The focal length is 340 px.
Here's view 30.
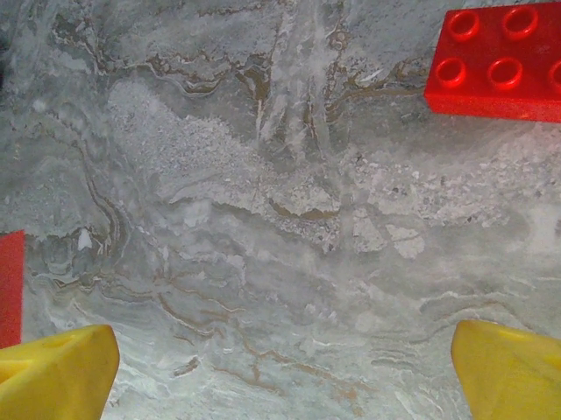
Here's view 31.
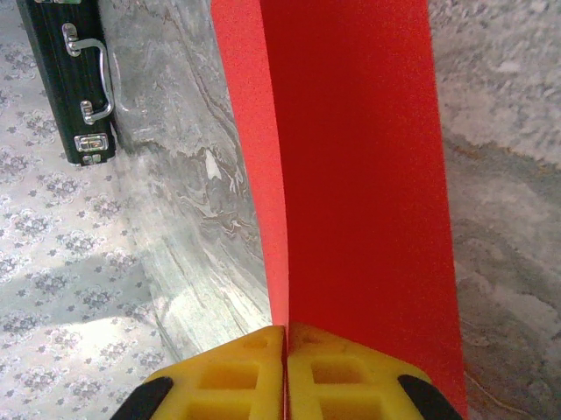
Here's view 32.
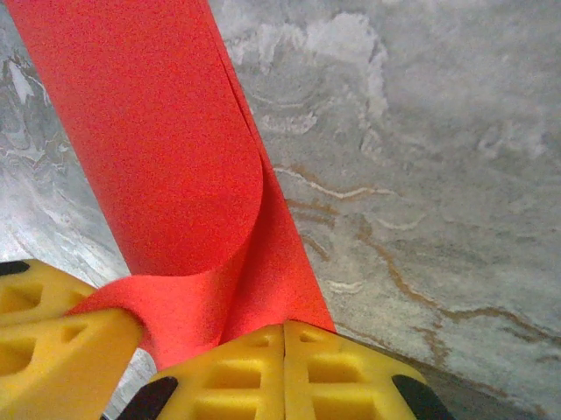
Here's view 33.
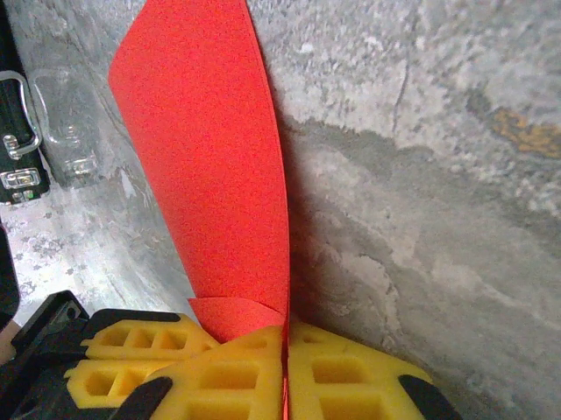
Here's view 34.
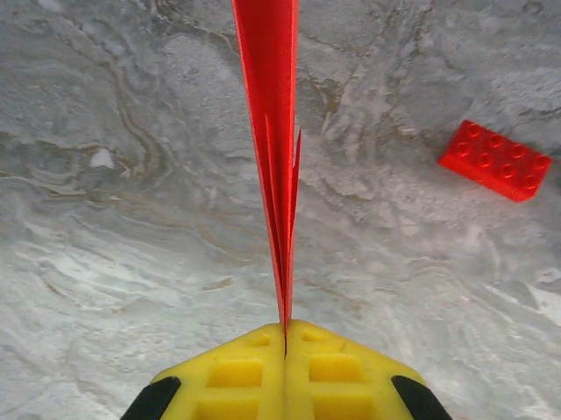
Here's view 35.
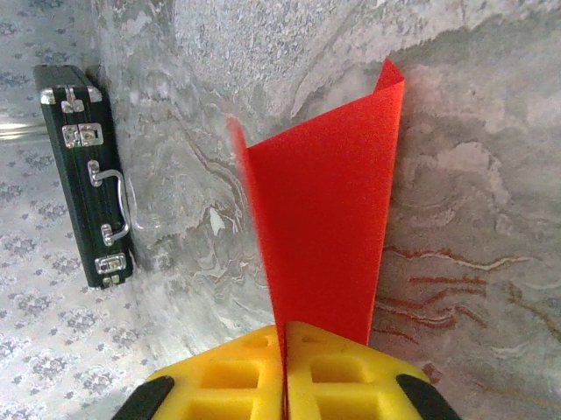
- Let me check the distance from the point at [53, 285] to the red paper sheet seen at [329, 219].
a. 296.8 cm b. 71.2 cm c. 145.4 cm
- b
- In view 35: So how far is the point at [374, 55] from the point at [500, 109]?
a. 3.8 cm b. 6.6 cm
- a
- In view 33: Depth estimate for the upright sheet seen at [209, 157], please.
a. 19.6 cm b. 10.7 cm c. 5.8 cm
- b
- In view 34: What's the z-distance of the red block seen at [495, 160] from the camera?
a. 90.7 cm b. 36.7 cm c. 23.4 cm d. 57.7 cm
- c
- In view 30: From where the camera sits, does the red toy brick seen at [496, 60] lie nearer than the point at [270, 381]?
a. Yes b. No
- a
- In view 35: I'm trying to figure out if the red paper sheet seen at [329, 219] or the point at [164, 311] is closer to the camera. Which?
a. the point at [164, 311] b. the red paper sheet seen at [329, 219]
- b
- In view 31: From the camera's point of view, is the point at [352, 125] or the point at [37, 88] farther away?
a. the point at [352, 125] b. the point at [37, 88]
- b
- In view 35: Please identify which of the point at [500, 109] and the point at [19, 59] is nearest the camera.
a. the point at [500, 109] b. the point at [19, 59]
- a
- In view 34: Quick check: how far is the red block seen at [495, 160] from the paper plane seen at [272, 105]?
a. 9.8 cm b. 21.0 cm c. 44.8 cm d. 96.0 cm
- b
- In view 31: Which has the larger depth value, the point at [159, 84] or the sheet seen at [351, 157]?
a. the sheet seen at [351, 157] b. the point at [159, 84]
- b
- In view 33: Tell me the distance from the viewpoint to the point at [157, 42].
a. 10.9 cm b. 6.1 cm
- a
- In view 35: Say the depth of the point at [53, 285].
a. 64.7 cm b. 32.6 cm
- a
